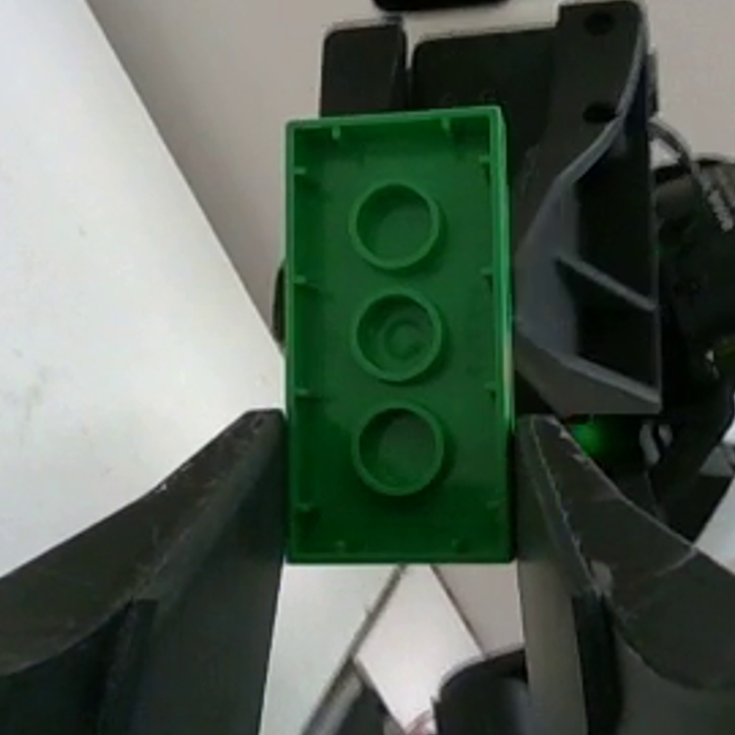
Need to know how long the green lego is before moving on.
A) 61 mm
B) 97 mm
C) 24 mm
D) 39 mm
Answer: A)
Depth estimate for the green lego, please.
A) 146 mm
B) 231 mm
Answer: A)
how wide would u say the green lego is
A) 56 mm
B) 181 mm
C) 32 mm
D) 101 mm
Answer: C)
